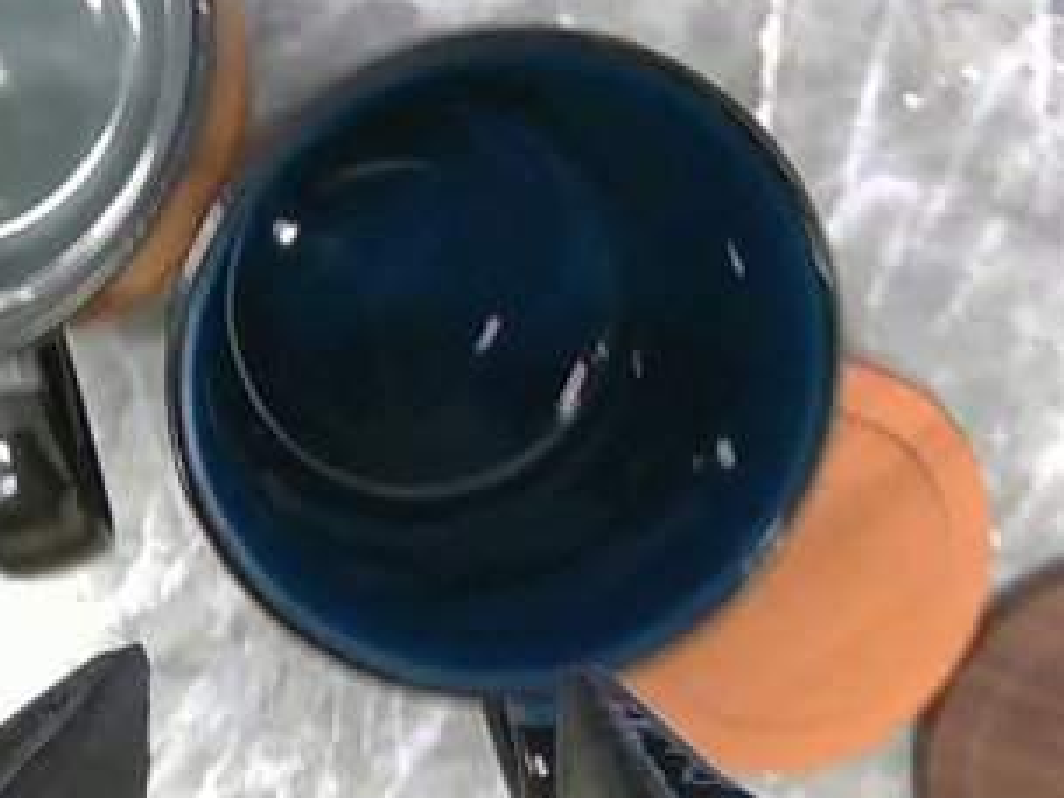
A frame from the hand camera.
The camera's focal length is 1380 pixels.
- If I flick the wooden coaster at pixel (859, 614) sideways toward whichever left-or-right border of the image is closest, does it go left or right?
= right
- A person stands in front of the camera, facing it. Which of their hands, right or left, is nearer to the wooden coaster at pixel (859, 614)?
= left
